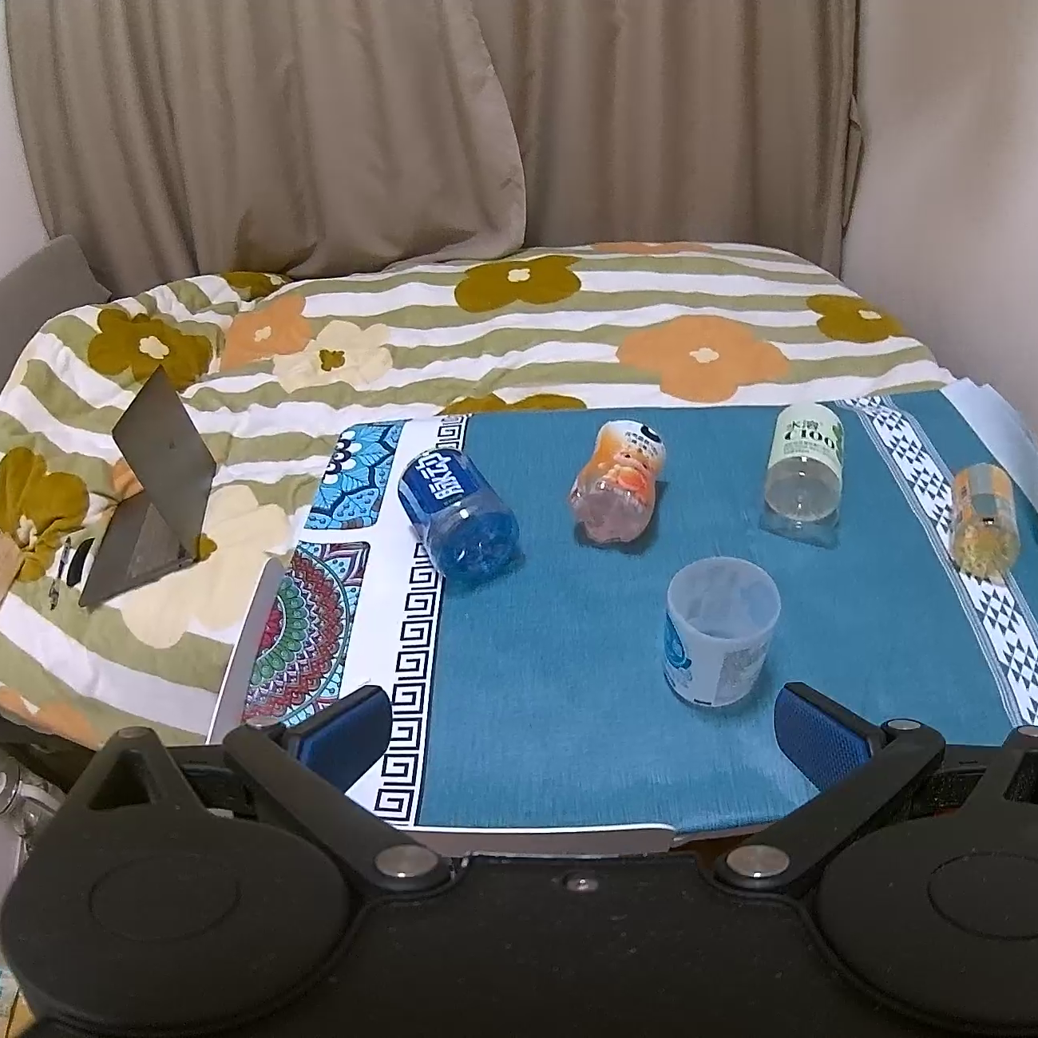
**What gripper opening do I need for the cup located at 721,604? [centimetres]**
6.0 centimetres

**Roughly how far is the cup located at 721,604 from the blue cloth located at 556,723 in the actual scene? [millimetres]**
124 millimetres

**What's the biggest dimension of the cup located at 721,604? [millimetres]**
90 millimetres

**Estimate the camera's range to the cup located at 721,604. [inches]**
13.5 inches

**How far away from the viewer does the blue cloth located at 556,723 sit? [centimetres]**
35.8 centimetres

